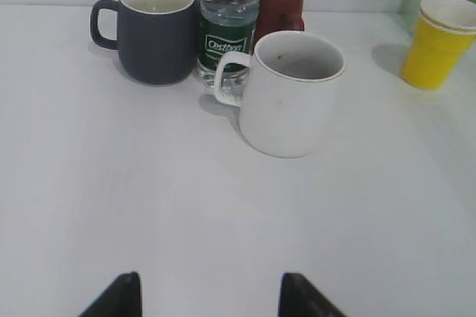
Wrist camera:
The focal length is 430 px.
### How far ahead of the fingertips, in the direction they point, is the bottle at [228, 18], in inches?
13.9 in

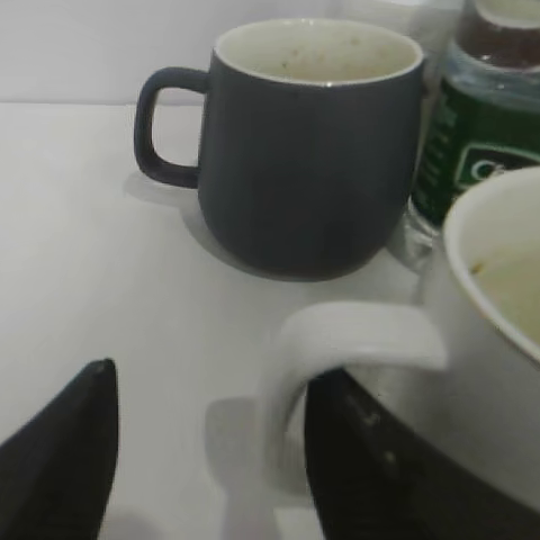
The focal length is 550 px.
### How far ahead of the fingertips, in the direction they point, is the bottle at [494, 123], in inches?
3.5 in

